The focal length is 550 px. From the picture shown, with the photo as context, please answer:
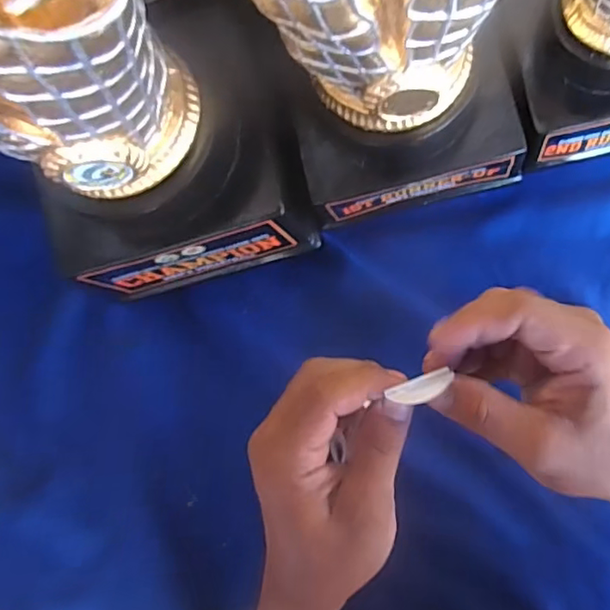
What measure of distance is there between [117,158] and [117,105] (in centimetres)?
4.0

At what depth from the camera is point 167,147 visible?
361 millimetres

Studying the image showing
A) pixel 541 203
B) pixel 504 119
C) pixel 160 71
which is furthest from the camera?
pixel 541 203

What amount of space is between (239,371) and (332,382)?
0.221m

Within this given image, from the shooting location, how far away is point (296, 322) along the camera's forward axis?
455 mm

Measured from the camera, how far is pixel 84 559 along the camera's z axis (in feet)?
1.515

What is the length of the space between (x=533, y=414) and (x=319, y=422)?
9.7 cm

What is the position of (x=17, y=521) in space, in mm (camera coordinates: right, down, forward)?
(-222, 176, 491)

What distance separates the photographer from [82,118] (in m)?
0.286

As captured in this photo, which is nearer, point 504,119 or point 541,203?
point 504,119

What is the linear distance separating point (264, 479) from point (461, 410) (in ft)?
0.315

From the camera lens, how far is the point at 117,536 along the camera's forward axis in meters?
0.453

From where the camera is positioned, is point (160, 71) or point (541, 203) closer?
point (160, 71)

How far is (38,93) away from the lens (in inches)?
10.30

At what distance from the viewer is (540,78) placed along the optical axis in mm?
411

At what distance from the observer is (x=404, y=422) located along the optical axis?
259mm

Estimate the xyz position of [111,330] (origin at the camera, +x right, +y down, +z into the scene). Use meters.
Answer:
(-0.150, 0.023, 0.490)

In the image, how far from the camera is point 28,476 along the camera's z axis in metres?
0.491

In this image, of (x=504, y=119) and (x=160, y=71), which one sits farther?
(x=504, y=119)

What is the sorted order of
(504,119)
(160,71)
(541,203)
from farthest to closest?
(541,203)
(504,119)
(160,71)

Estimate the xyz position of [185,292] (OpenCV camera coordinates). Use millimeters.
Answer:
(-92, -9, 488)

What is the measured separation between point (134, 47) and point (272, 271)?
0.231 m

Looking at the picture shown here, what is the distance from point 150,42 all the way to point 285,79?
0.339ft
